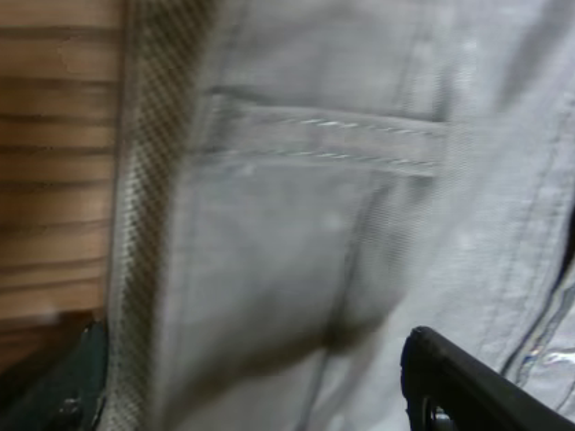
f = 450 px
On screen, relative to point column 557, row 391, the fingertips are higher.
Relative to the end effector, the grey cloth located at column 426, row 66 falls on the right.
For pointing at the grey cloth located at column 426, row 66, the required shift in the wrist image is up.
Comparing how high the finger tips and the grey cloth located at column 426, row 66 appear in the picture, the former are lower.
